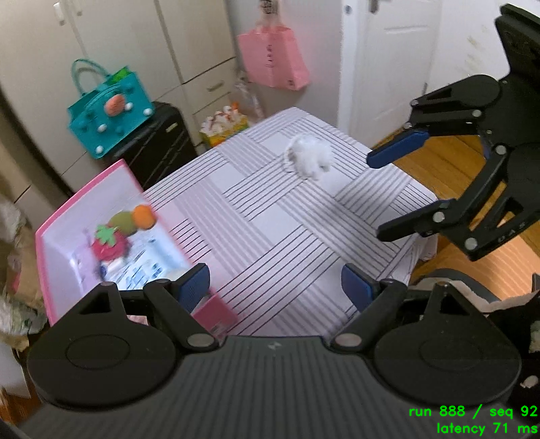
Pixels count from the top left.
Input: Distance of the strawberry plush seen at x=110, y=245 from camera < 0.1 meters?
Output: no
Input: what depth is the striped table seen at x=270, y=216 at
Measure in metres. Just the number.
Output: 0.387
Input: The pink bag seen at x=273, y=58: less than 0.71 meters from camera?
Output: no
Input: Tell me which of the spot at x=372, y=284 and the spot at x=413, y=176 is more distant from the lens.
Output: spot at x=413, y=176
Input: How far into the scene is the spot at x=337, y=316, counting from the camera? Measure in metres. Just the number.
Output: 0.287
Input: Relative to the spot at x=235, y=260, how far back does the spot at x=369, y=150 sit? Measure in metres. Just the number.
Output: 0.109
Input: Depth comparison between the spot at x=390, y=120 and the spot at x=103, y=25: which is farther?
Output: spot at x=390, y=120
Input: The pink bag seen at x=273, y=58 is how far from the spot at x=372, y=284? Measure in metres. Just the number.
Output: 1.028
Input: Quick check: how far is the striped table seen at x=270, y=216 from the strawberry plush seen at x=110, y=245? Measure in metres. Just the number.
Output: 0.250
